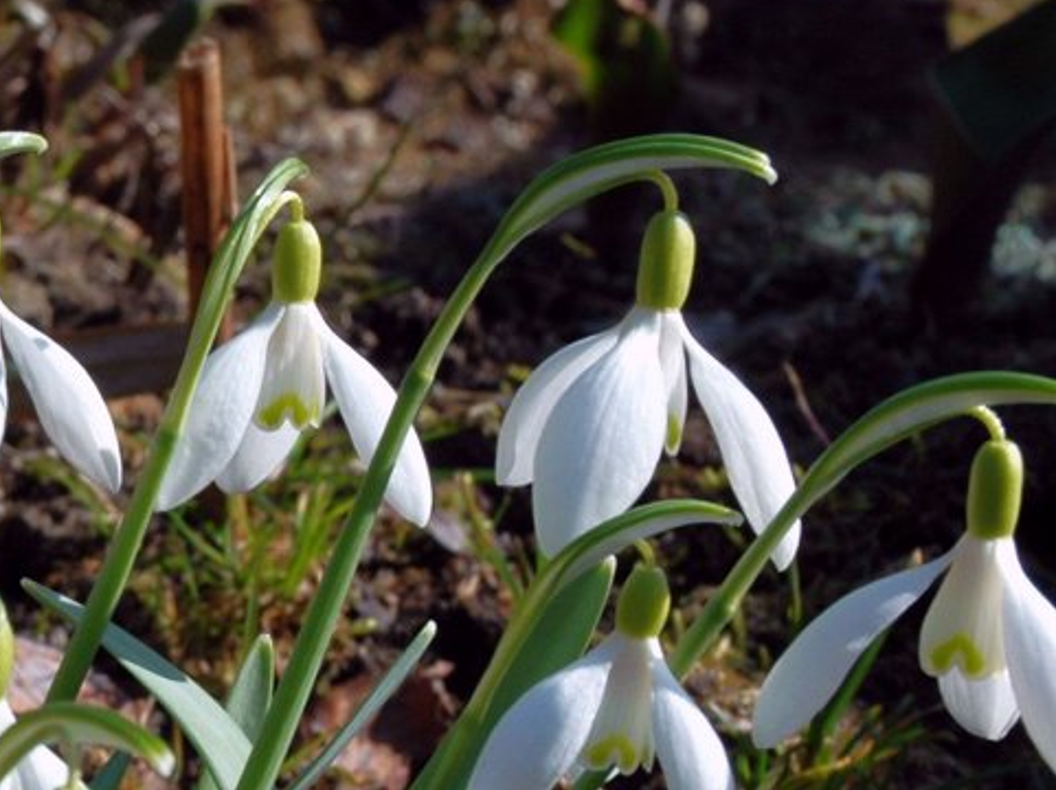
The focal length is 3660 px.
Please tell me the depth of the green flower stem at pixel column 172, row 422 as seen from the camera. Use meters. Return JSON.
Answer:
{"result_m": 0.314}
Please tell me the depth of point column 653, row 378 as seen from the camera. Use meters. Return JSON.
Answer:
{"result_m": 0.311}
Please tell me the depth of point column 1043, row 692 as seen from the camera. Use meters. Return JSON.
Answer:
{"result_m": 0.299}
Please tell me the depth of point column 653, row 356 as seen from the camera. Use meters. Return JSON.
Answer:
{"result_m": 0.312}
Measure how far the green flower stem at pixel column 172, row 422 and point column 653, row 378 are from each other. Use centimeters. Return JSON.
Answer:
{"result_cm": 4.1}
